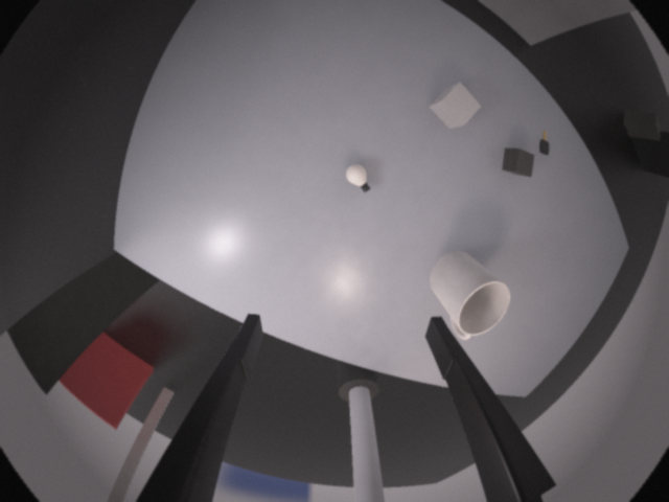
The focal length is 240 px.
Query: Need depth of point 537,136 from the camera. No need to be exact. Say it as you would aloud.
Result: Twenty-nine centimetres.
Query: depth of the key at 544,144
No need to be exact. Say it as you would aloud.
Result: Twenty-nine centimetres.
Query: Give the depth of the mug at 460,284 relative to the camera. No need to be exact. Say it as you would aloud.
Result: Twenty-nine centimetres.
